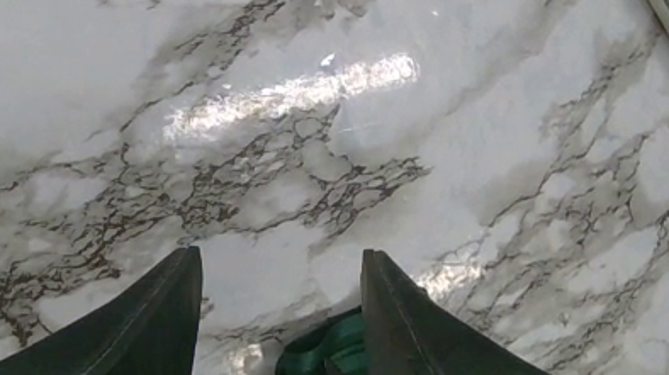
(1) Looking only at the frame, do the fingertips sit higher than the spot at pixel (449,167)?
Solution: no
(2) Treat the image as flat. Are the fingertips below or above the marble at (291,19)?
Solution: below
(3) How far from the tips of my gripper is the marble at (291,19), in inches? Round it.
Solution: 7
